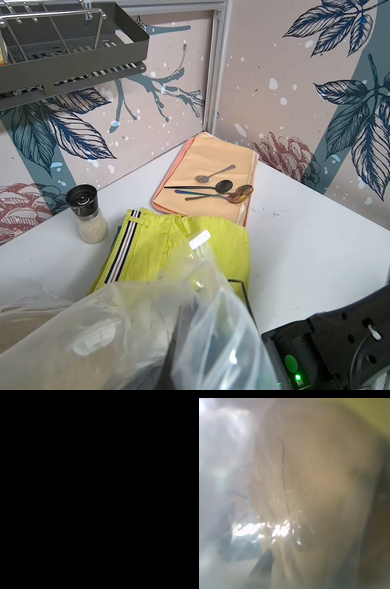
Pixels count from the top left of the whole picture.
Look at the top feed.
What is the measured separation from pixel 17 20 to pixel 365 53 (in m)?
0.728

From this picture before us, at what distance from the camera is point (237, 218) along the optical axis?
606 mm

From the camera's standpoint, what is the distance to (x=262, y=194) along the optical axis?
0.691 meters

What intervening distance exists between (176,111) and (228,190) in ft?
1.185

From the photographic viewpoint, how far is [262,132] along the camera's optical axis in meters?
0.818

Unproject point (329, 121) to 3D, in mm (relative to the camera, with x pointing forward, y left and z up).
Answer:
(653, -401, 205)

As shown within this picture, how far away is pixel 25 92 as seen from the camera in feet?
1.054

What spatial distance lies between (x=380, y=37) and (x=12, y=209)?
0.951 m

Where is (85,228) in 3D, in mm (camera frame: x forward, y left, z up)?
(494, 249, -70)

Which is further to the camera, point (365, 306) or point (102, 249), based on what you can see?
point (102, 249)

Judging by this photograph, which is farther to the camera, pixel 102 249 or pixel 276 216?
pixel 276 216

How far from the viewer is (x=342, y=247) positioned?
576 millimetres

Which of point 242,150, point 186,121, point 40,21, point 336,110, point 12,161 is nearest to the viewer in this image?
point 40,21

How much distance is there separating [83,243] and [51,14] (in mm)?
428

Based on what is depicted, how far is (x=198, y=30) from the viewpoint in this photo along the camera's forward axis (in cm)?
71.5

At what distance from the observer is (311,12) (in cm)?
56.0

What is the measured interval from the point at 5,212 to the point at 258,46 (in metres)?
0.829

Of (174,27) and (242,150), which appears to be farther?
(242,150)

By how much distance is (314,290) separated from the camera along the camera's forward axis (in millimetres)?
493

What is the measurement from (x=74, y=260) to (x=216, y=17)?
0.787 meters

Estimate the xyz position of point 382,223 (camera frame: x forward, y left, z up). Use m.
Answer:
(0.692, -0.583, -0.083)

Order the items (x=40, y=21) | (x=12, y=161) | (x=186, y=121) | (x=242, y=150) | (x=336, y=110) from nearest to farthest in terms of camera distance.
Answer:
(x=40, y=21)
(x=12, y=161)
(x=336, y=110)
(x=242, y=150)
(x=186, y=121)

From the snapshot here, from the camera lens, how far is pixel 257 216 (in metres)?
0.629
